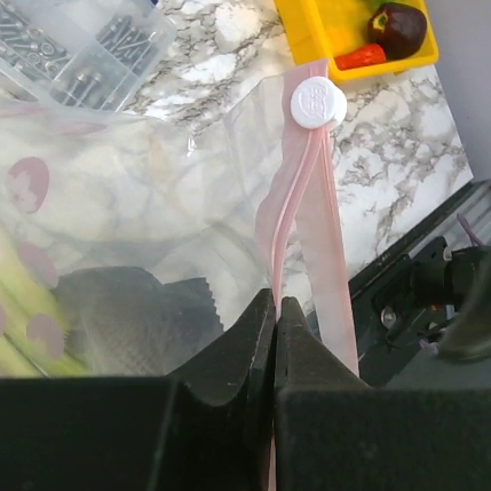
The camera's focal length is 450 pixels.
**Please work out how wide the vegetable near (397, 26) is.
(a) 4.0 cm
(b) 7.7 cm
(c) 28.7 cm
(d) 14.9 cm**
b

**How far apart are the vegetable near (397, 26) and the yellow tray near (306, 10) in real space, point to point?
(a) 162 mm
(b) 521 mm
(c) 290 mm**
a

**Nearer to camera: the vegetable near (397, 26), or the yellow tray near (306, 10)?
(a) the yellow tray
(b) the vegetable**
a

